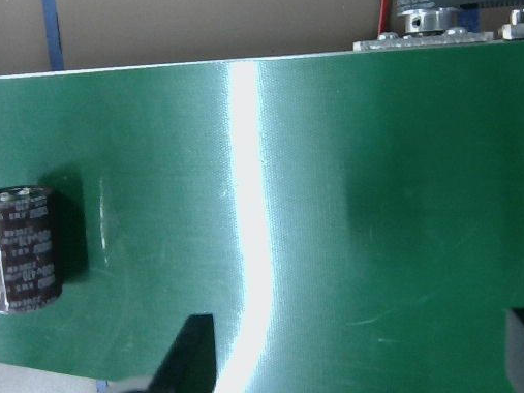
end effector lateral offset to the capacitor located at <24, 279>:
14.4 centimetres left
